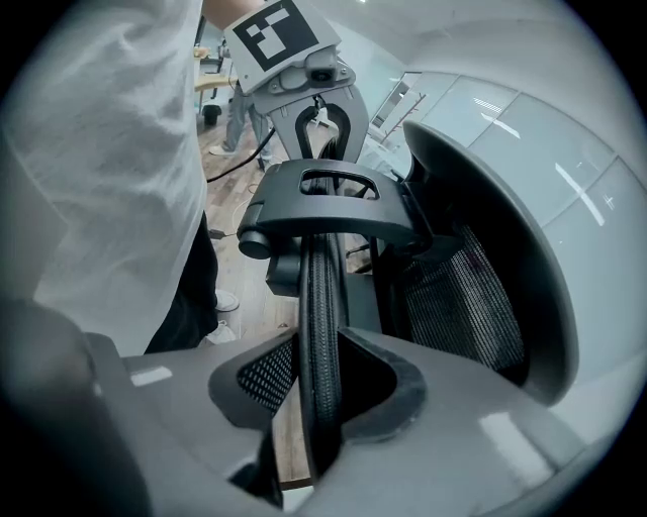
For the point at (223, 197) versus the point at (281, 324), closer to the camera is the point at (281, 324).
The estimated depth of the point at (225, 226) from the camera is 109.0 cm.
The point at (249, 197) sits 132.9 cm from the camera.
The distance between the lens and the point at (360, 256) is 165.3 cm.
